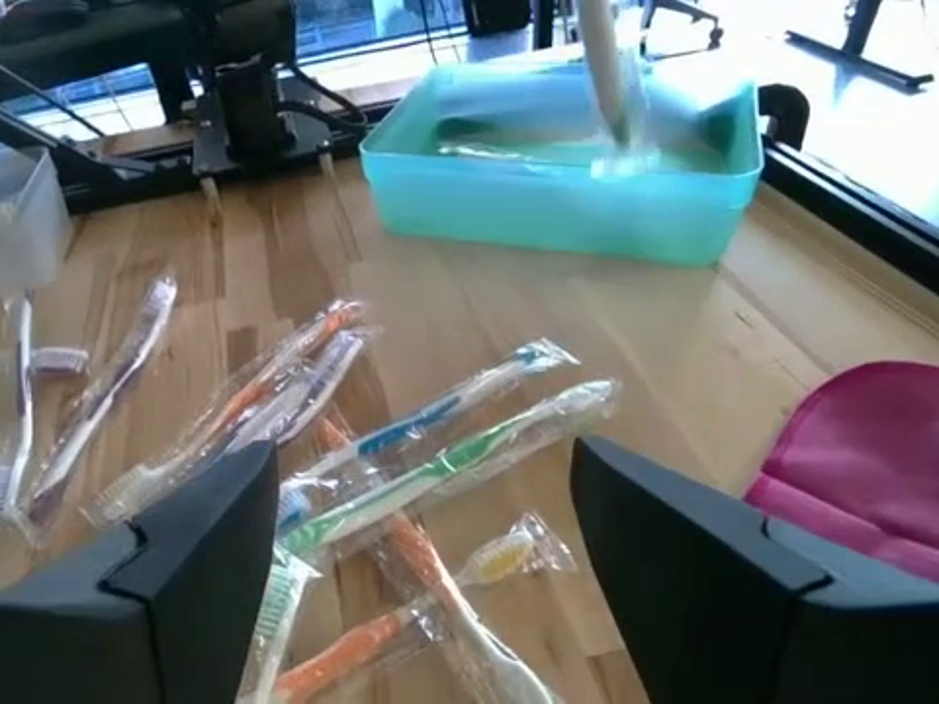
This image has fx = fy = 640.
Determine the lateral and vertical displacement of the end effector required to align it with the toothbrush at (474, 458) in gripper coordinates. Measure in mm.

right: 35 millimetres, then down: 97 millimetres

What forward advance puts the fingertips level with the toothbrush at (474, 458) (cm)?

16.6 centimetres

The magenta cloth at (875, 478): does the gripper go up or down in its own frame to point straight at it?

down

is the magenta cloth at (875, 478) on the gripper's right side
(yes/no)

yes

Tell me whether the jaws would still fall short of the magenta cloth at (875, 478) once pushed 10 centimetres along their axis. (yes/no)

yes

